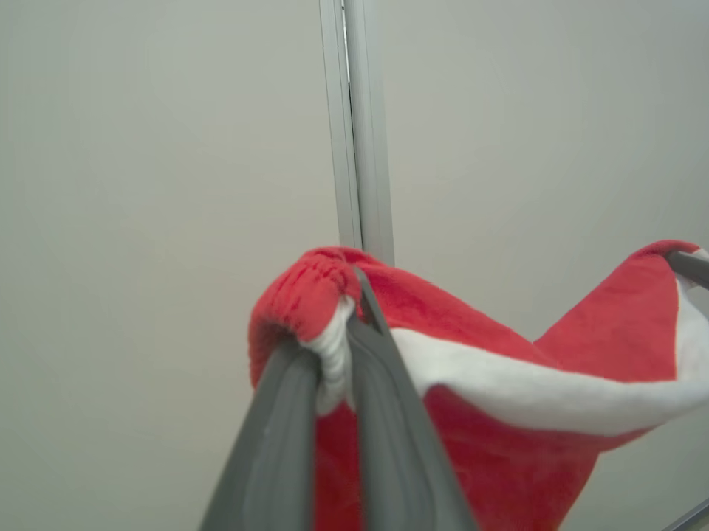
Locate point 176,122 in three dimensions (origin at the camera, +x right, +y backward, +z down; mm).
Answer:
(-173, -339, -139)

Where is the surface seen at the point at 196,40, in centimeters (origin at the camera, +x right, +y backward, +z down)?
(-15.4, -33.9, -22.1)

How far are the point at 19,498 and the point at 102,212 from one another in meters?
0.28

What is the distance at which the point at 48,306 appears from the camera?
0.31 metres

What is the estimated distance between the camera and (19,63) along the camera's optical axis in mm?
288

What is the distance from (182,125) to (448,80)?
31.8 cm

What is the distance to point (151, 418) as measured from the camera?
1.161ft

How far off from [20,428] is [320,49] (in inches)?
18.75

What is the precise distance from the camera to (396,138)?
429 mm

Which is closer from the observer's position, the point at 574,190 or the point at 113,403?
the point at 113,403

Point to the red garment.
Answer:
[500, 346]

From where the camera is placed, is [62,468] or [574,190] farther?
[574,190]

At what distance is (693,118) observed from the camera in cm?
59.4

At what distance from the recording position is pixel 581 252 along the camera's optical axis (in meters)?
0.56

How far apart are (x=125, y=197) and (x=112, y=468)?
0.867 ft

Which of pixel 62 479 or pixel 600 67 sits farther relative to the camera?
pixel 600 67

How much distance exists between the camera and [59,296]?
0.32 m

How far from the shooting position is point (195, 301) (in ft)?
1.18
